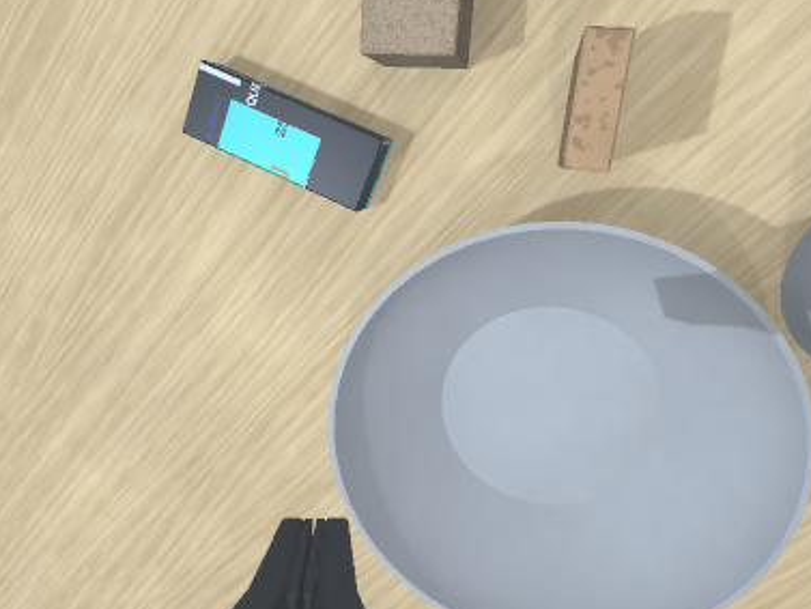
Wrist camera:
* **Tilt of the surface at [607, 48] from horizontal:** 0°
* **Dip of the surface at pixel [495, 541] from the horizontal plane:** 42°
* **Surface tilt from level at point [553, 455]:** 0°
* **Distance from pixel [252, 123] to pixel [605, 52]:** 137 millimeters
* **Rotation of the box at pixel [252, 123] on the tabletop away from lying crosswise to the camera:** 23°
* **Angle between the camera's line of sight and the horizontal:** 72°
